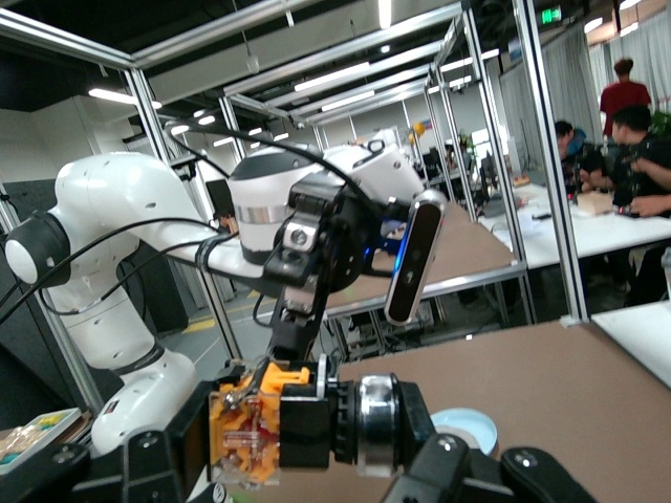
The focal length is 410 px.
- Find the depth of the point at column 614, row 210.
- Around 226.6 cm.
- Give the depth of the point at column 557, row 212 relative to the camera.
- Around 119.4 cm.
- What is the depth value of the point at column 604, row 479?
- Around 72.9 cm.
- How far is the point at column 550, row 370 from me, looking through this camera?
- Around 107.1 cm.
